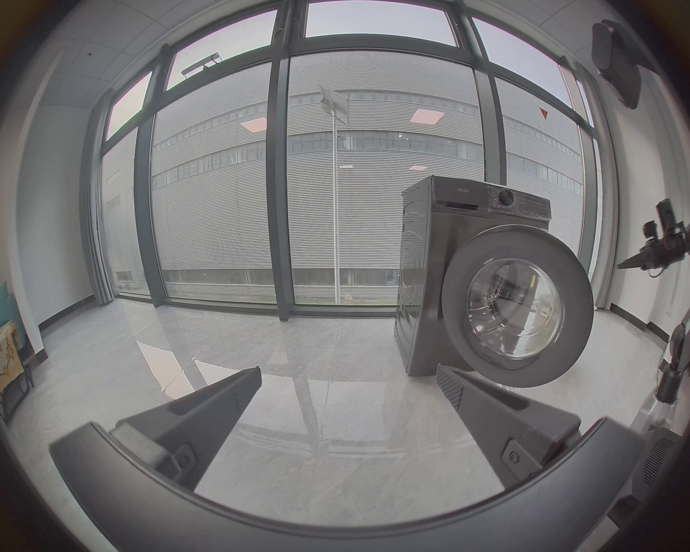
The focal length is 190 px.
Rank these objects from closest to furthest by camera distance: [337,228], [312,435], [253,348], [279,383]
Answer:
1. [312,435]
2. [279,383]
3. [253,348]
4. [337,228]

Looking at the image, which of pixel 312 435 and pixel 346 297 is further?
pixel 346 297

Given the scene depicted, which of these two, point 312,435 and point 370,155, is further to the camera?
point 370,155

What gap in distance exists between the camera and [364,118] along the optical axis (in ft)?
3.224

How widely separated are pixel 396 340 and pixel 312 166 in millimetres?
1204

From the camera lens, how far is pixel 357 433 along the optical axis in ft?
1.735

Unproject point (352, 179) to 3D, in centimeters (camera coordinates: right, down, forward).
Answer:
(5.2, -61.9, 111.8)

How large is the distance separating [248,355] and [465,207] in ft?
3.925

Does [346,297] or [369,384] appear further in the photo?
[346,297]

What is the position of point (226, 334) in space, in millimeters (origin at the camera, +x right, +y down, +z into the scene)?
(-784, 388, 1088)

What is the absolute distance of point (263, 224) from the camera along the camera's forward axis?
3.999 ft

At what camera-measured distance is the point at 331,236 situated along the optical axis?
1.242 meters

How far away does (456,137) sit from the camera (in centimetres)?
97.3

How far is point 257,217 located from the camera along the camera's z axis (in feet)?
3.954

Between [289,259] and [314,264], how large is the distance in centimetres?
18.2

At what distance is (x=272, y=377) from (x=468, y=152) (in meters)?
1.809

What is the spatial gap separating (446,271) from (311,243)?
913 mm

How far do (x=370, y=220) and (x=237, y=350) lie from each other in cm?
114.7

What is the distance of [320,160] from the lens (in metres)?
1.092

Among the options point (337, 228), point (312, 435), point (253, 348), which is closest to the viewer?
point (312, 435)

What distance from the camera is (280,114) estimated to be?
913 mm

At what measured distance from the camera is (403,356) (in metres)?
0.868

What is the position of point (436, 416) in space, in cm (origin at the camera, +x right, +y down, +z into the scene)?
(35.1, 53.6, 56.0)
